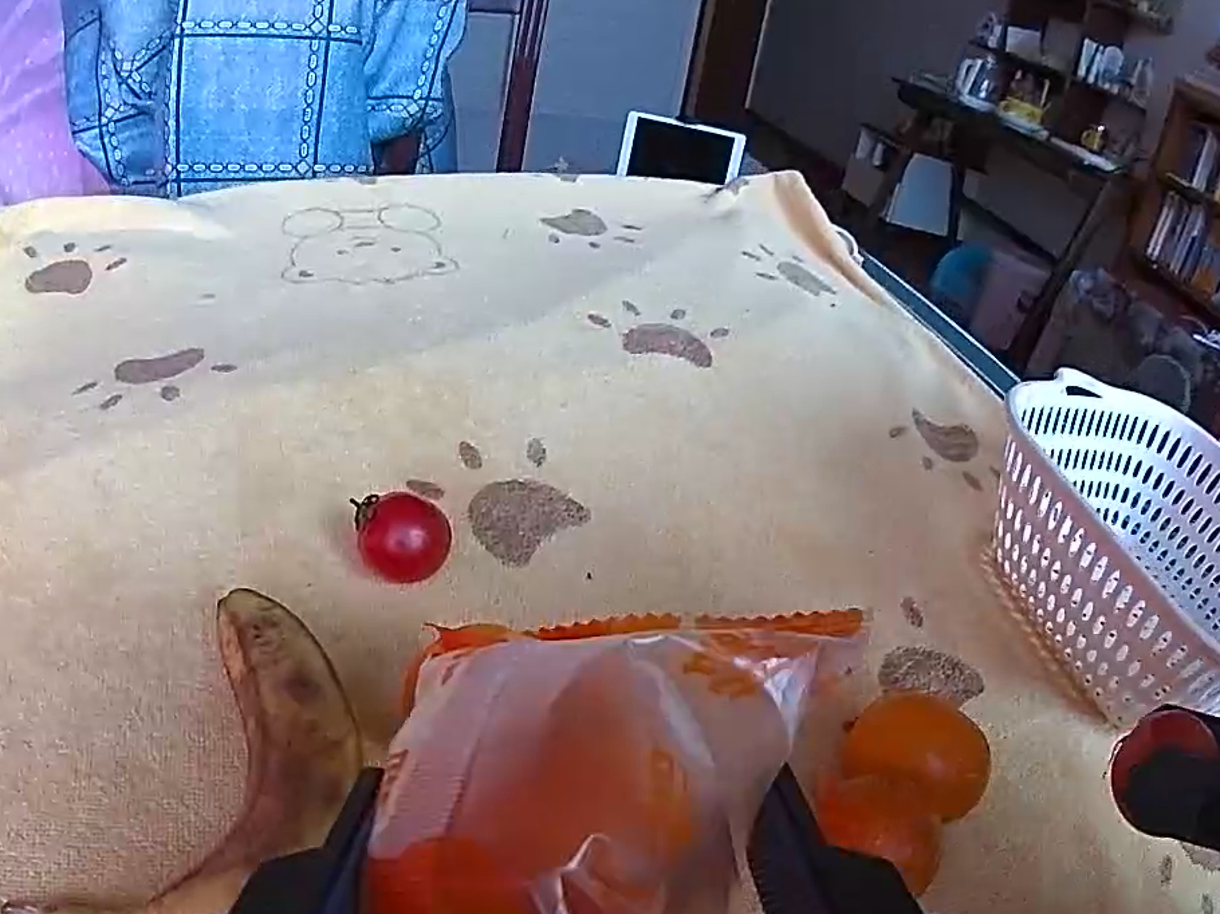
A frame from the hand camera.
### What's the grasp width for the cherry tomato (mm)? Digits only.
30

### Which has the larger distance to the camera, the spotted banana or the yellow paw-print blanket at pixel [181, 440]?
yellow paw-print blanket

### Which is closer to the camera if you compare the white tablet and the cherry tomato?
cherry tomato

